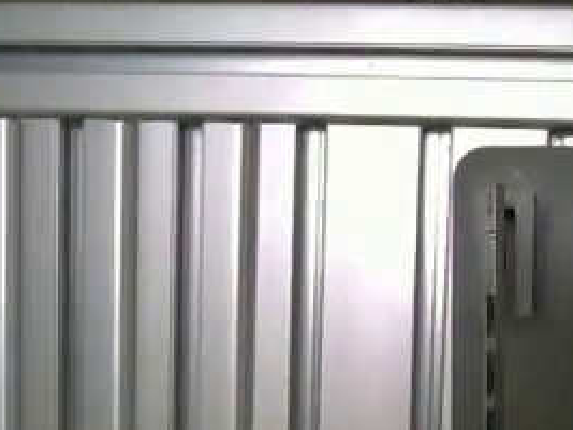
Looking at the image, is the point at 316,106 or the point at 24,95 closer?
the point at 316,106

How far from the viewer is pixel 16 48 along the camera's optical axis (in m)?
0.302

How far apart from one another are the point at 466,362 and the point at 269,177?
8.6cm

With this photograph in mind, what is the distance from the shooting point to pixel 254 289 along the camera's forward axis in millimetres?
279

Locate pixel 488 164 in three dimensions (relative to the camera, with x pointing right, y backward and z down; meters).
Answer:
(0.061, -0.251, -0.015)

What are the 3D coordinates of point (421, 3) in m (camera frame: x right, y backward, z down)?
(0.043, -0.268, -0.065)

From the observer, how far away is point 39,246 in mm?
297

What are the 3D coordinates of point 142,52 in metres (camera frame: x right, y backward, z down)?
(-0.046, -0.296, -0.052)

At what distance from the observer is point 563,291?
24.2 centimetres

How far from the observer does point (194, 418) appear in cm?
28.3

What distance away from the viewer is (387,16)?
10.63 inches

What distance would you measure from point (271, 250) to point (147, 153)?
5.2 cm

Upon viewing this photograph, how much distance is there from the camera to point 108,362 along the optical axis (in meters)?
0.289

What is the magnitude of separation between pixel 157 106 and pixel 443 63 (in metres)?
0.092

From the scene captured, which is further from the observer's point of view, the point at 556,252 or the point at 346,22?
the point at 346,22

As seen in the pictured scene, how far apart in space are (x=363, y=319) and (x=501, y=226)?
0.194 ft

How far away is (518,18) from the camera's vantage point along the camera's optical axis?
259mm

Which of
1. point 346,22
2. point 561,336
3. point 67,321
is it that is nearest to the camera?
point 561,336

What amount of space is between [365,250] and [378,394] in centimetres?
4.6

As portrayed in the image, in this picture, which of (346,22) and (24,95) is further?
(24,95)

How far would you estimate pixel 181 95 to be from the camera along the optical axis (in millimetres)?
285

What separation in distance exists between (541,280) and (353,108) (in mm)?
80

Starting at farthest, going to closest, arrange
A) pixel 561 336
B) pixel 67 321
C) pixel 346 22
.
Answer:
pixel 67 321
pixel 346 22
pixel 561 336
